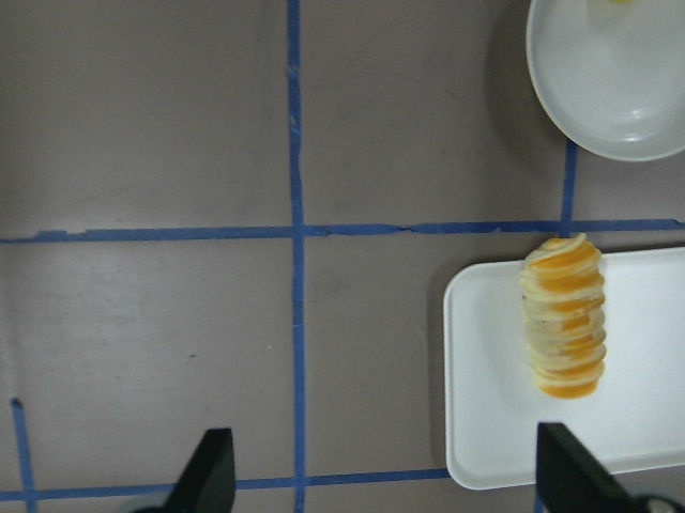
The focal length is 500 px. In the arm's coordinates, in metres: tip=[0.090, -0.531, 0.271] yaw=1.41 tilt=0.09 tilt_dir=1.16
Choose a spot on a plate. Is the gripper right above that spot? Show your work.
Plate: pixel (632, 421)
Going straight down, the gripper lands at: (331, 280)
Offset right in the picture ≈ 0.291 m
Offset up in the picture ≈ -0.151 m
Picture right, in the arm's axes = (cos(yaw), sin(yaw)) = (cos(1.41), sin(1.41)) = (0.160, 0.987)
Picture up, in the arm's axes = (-sin(yaw), cos(yaw)) = (-0.987, 0.160)
Move = offset right · picture right + offset up · picture up = 0.291 · (0.160, 0.987) + (-0.151) · (-0.987, 0.160) = (0.196, 0.263) m
Target = tip + move = (0.090, -0.531) + (0.196, 0.263) = (0.286, -0.268) m
Length of the move = √(0.196² + 0.263²) = 0.328 m
Lined up (within 0.02 m)? 0.328 ≥ 0.02, so no
